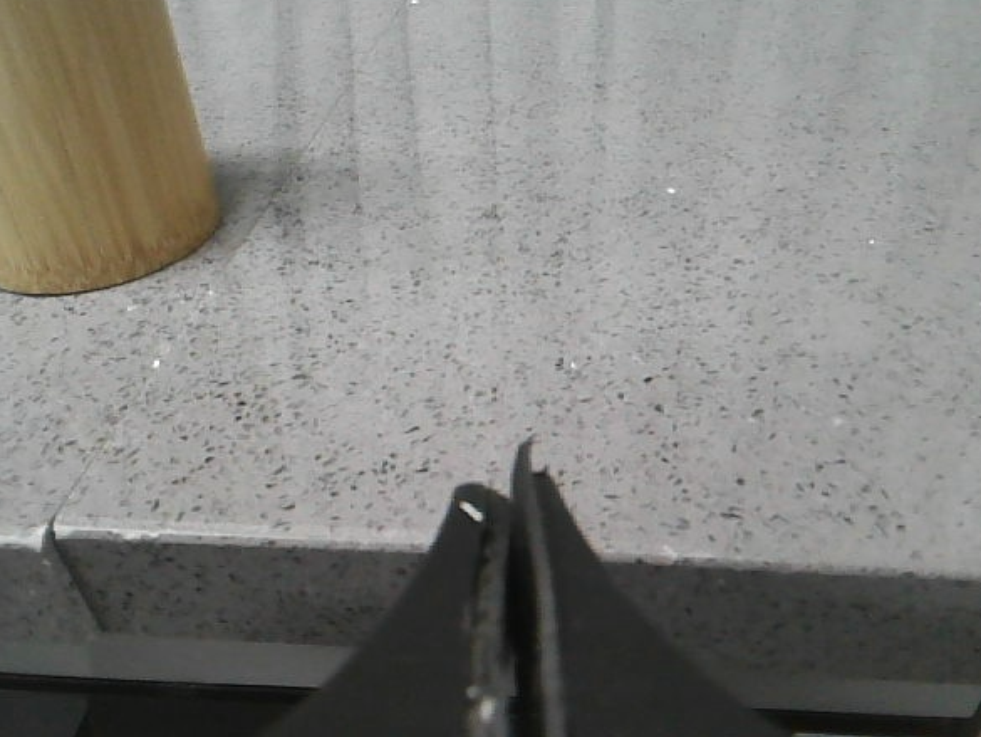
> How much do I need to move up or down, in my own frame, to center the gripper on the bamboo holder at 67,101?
46 mm up.
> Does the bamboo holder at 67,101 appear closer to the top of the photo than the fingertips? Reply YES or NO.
YES.
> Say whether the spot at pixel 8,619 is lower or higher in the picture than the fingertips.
Lower.
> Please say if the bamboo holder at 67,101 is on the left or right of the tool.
Left.
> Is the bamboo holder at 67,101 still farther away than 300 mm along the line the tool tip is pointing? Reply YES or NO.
NO.
